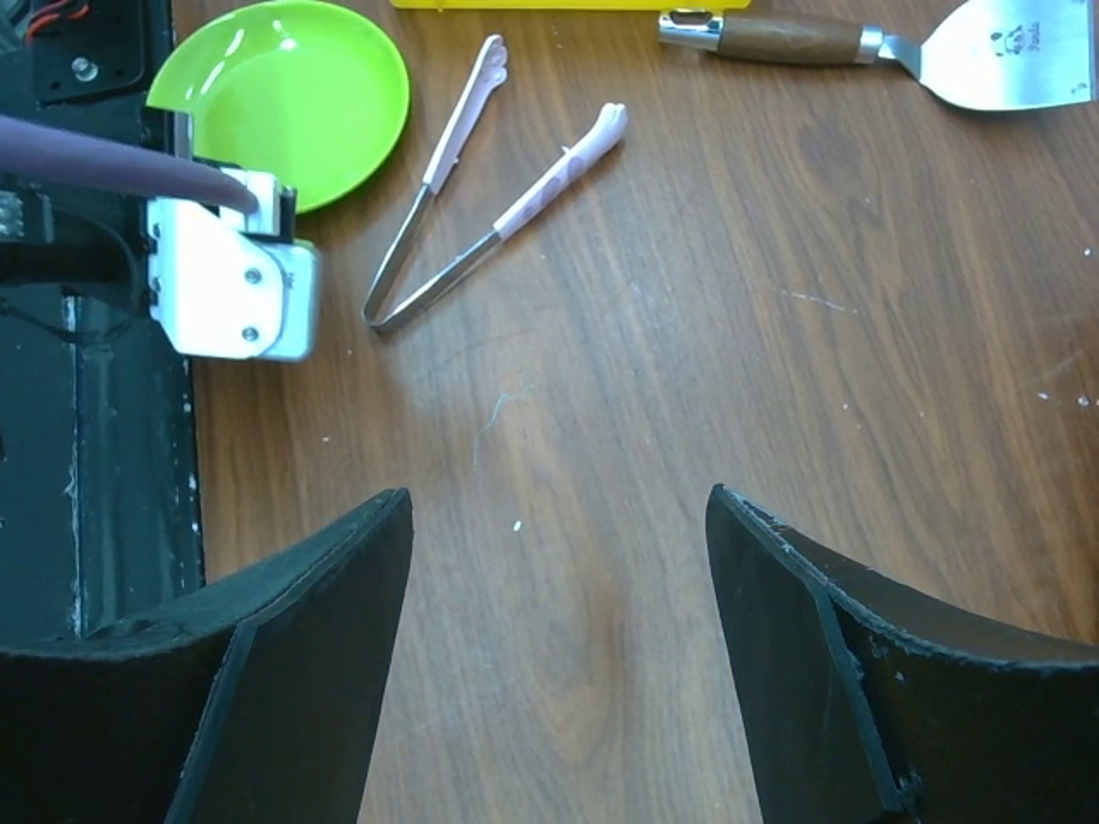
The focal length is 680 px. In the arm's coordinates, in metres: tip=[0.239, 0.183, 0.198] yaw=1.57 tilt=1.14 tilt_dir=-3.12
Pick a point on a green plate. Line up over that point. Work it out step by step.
Green plate: pixel (292, 86)
Spot straight below the gripper: (582, 560)
Error right in the image: about -0.171 m
Error up in the image: about 0.278 m
Image right, in the arm's axes = (cos(yaw), sin(yaw)) = (cos(1.57), sin(1.57)) = (0.001, 1.000)
Image up, in the arm's axes = (-sin(yaw), cos(yaw)) = (-1.000, 0.001)
Move = error right * image right + error up * image up = -0.171 * (0.001, 1.000) + 0.278 * (-1.000, 0.001) = (-0.278, -0.171) m
Target = tip + move = (0.239, 0.183) + (-0.278, -0.171) = (-0.039, 0.012) m
Distance to move = sqrt((-0.278)^2 + (-0.171)^2) = 0.326 m
Lined up to begin with (within 0.02 m)? 0.326 >= 0.02, so no
